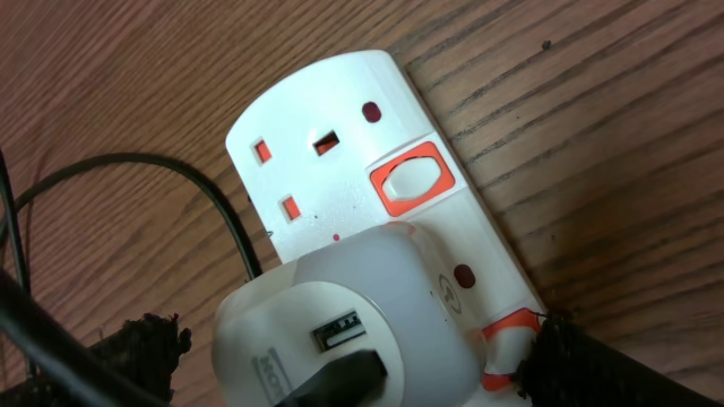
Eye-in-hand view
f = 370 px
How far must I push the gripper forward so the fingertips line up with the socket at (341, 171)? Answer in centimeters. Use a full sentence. The forward offset of the socket at (341, 171) from the gripper's fingertips along the tool axis is 3.5 centimeters.
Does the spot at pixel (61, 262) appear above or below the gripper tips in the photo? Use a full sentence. The spot at pixel (61, 262) appears above the gripper tips in the photo.
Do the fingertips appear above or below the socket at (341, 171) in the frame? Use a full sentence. In the frame, the fingertips are below the socket at (341, 171).
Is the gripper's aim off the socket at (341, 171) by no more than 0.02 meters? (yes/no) No.
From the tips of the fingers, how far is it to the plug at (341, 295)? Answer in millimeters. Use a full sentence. From the fingertips, the distance to the plug at (341, 295) comes to 22 millimeters.
